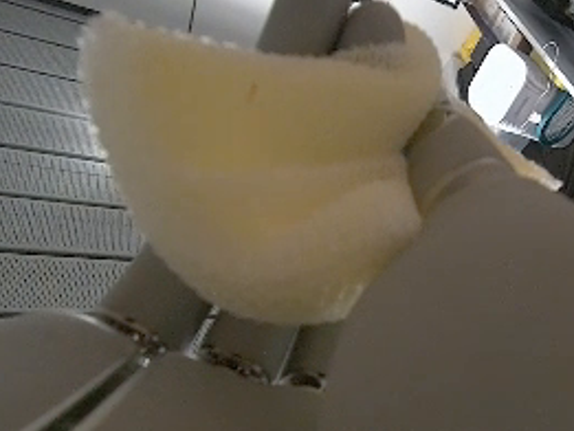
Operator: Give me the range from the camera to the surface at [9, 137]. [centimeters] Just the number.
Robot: 185.5
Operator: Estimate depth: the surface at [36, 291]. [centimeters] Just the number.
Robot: 151.6
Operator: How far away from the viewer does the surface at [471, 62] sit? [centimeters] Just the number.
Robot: 249.7
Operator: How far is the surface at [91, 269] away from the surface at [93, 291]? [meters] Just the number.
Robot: 0.073
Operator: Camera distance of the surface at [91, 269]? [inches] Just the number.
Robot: 63.2
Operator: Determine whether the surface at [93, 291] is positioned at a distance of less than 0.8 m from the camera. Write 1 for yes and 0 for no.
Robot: 0
